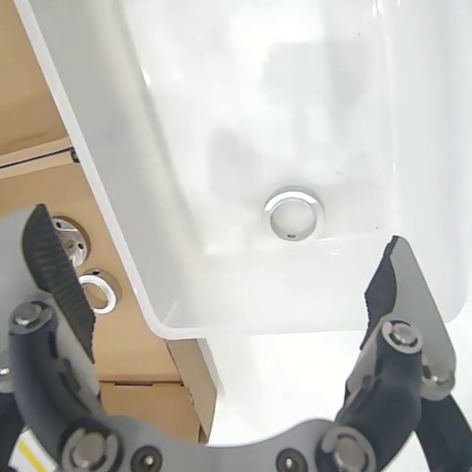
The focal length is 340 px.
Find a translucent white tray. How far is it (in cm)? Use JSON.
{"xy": [238, 21], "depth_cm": 23.3}
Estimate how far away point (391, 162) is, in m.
0.249
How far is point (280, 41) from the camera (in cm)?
23.2
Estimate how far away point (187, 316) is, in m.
0.258
